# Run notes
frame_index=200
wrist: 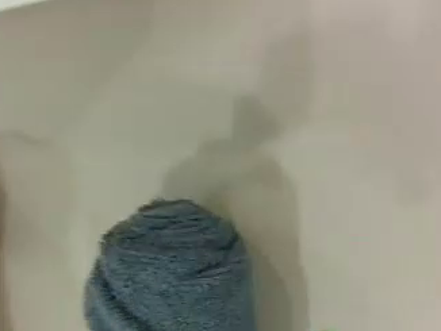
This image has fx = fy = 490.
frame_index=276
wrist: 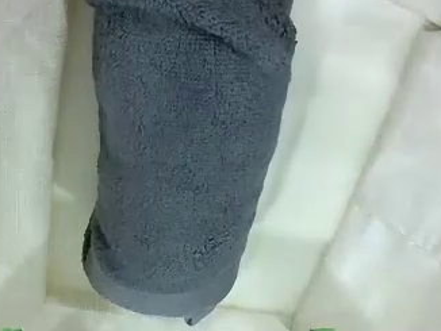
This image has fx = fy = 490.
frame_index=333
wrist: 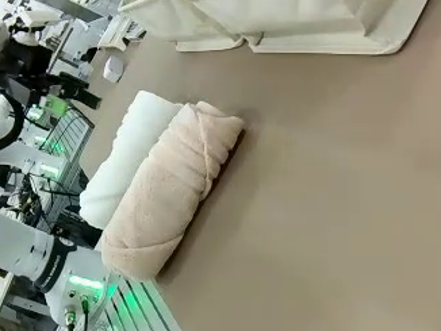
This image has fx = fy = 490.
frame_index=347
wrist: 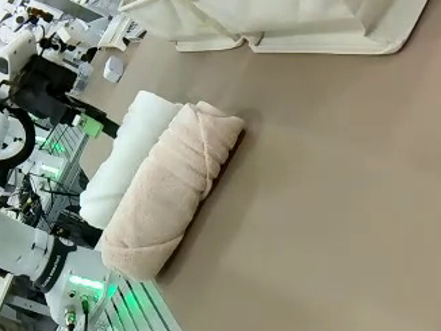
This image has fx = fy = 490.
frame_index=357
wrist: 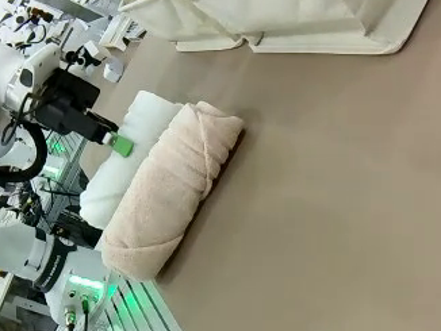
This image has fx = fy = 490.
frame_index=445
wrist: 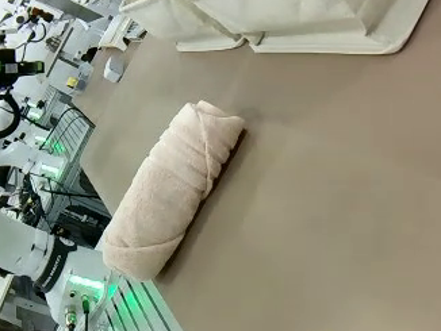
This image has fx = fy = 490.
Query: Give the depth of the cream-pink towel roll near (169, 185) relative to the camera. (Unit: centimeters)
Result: about 53.3 centimetres
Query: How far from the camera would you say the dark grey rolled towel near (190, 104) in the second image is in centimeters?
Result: about 17.3 centimetres
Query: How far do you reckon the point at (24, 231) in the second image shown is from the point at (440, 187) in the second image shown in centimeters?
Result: about 21.5 centimetres
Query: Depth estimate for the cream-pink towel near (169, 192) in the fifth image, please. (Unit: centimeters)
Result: about 53.3 centimetres
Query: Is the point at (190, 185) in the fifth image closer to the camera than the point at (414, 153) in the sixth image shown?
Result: no
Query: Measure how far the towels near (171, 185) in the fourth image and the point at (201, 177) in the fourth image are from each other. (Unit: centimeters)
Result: about 3.4 centimetres
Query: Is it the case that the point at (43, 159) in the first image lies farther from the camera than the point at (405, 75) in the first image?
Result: yes
